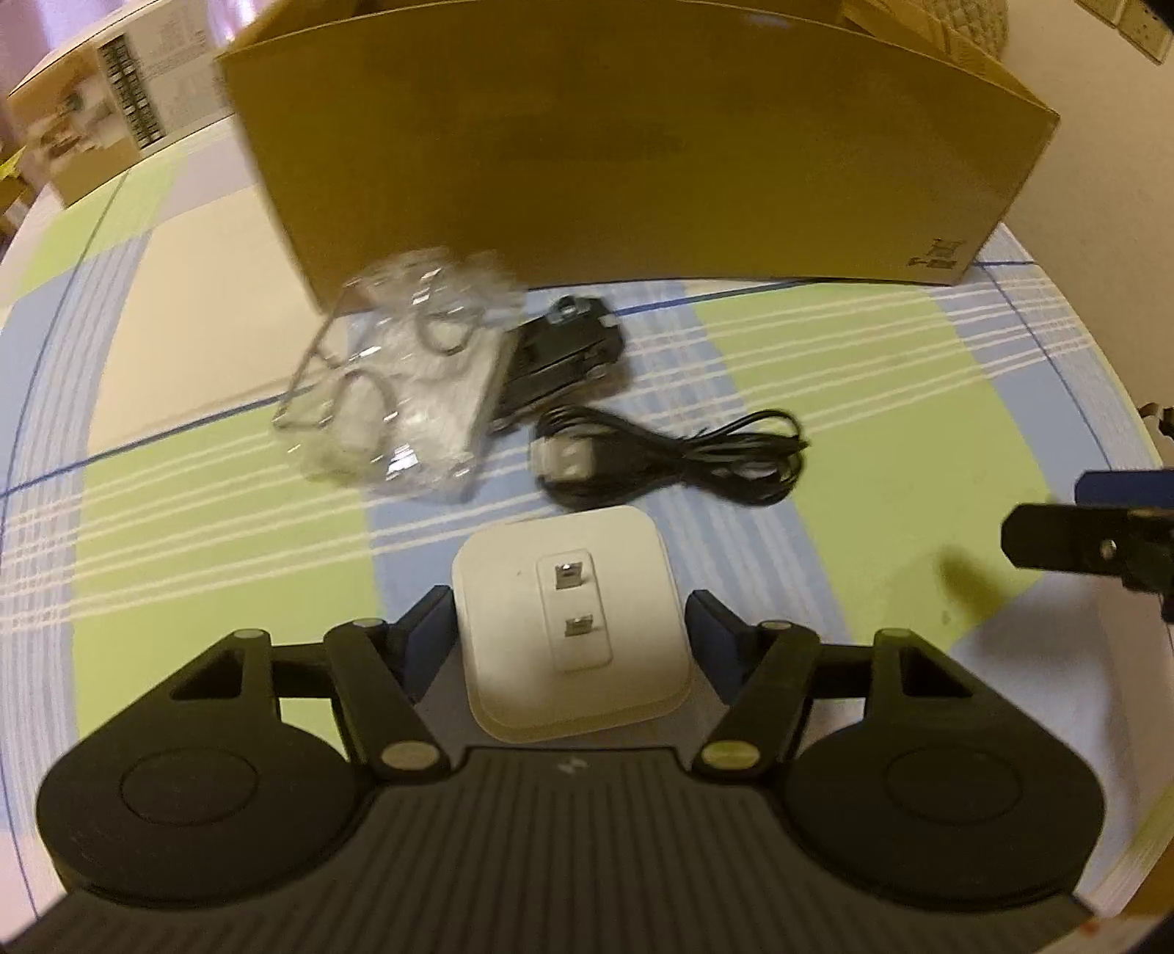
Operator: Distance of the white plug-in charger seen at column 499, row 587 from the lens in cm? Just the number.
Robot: 13
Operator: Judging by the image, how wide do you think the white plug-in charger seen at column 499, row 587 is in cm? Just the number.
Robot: 6
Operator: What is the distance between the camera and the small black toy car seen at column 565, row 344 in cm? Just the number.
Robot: 19
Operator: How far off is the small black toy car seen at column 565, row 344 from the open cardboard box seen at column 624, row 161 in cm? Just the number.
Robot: 7
